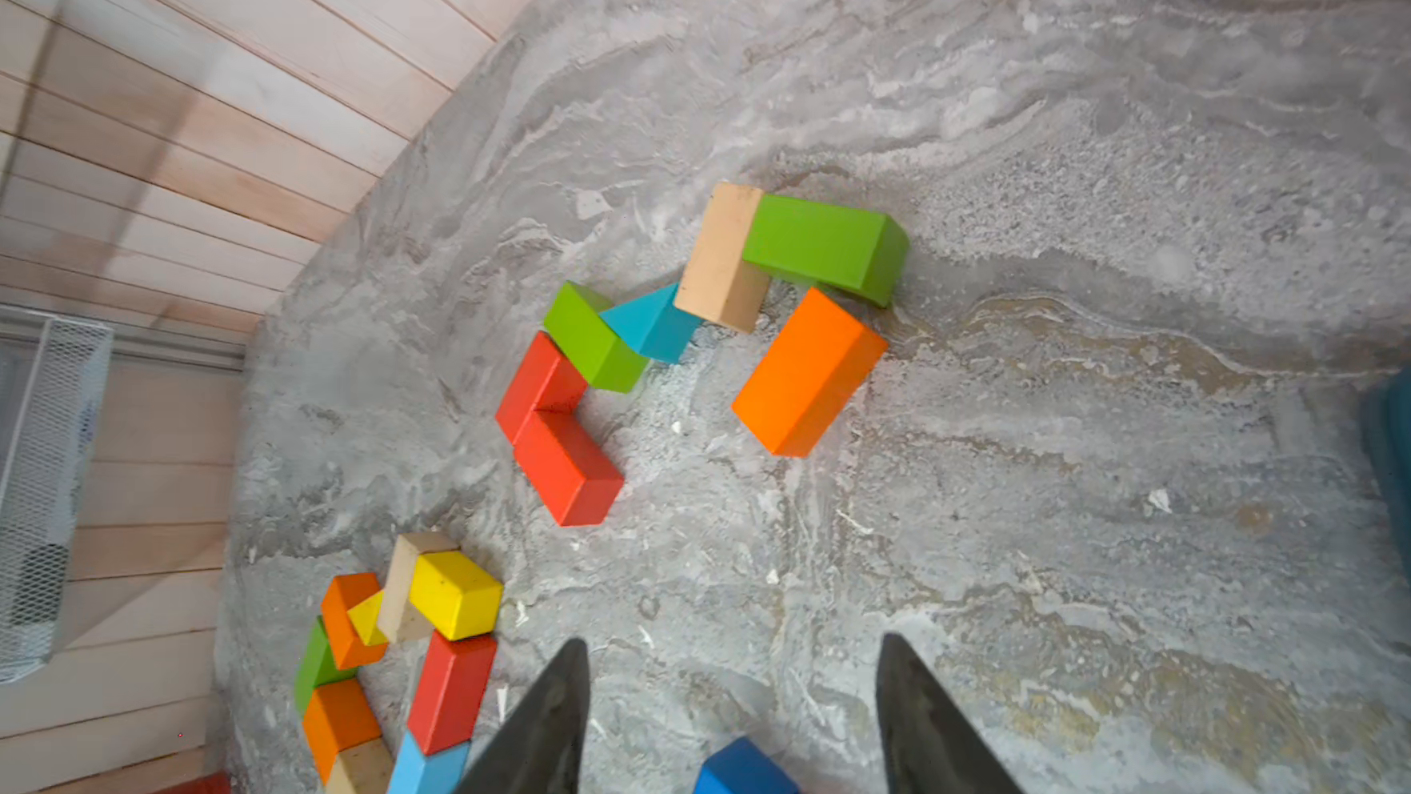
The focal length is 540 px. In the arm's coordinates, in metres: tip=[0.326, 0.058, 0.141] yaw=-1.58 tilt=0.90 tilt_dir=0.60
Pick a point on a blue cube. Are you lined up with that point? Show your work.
Blue cube: pixel (744, 787)
Going straight down, the gripper lands at: (944, 585)
Error right in the image ≈ -0.072 m
Error up in the image ≈ -0.072 m
Image right, in the arm's axes = (cos(yaw), sin(yaw)) = (cos(-1.58), sin(-1.58)) = (-0.009, -1.000)
Image up, in the arm's axes = (-sin(yaw), cos(yaw)) = (1.000, -0.009)
Move = error right × image right + error up × image up = -0.072 × (-0.009, -1.000) + (-0.072) × (1.000, -0.009) = (-0.071, 0.073) m
Goal = tip + move = (0.326, 0.058) + (-0.071, 0.073) = (0.255, 0.131) m
Distance to move = √((-0.071)² + 0.073²) = 0.102 m
Lined up (within 0.02 m)? 0.102 ≥ 0.02, so no
